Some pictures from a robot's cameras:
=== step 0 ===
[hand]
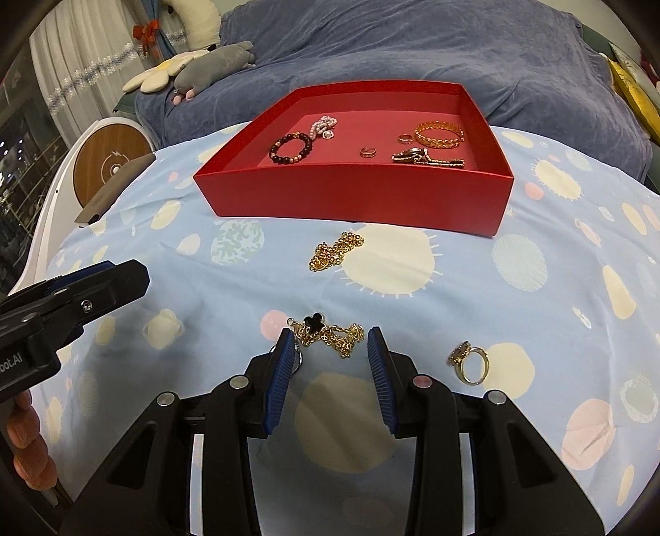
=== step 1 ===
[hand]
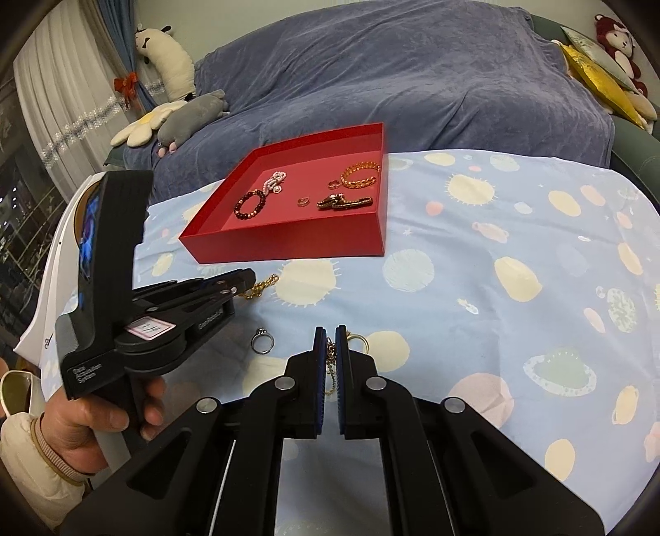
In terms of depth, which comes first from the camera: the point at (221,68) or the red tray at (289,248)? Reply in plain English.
The red tray at (289,248), I think.
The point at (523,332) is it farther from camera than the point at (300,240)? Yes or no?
no
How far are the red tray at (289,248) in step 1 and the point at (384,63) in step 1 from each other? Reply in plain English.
1057 mm or so.
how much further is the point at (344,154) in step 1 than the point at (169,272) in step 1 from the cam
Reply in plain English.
Depth difference is 80 mm.
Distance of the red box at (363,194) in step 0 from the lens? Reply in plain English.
I'd say 158 mm.
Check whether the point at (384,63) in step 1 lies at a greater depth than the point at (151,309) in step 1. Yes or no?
yes
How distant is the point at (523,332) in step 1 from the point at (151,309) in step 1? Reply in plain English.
249 mm or so.
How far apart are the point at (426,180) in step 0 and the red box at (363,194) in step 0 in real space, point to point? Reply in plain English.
About 42 mm, straight-line.
